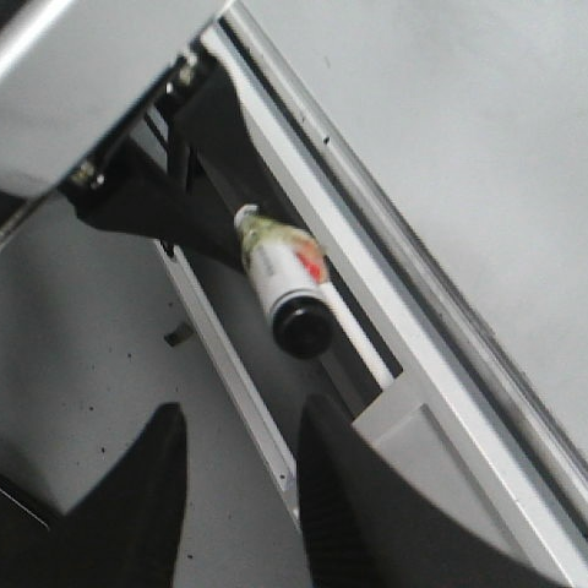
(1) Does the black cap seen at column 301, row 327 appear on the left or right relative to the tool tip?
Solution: The answer is right.
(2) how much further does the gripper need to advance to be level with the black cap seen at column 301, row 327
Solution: About 24 millimetres, forward only.
